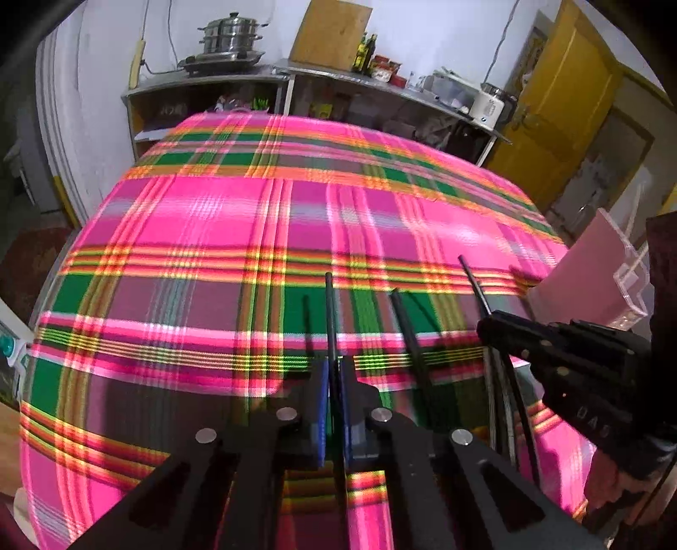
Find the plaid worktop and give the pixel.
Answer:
[212,237]

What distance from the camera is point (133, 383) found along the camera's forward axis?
11.1 centimetres

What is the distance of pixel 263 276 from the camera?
0.175 meters

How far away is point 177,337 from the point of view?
0.445ft

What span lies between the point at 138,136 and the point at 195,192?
1.174 meters

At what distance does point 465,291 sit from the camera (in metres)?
0.215

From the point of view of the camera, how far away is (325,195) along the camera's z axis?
244 millimetres

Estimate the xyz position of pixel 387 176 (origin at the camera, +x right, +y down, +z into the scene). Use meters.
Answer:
(0.065, -0.151, 0.300)

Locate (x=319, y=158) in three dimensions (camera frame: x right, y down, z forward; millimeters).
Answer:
(-20, -172, 292)

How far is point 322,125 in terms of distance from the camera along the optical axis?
0.376 meters

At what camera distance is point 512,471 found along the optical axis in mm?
43

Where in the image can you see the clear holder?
(626, 275)

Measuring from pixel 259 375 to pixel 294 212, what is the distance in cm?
14.4

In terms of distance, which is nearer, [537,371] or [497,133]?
[537,371]

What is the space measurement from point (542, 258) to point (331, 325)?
36.9 cm

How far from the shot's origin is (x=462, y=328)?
0.190m

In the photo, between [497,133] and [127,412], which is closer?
[127,412]

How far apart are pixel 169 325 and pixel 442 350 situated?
0.185 m

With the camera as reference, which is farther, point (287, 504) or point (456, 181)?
point (456, 181)
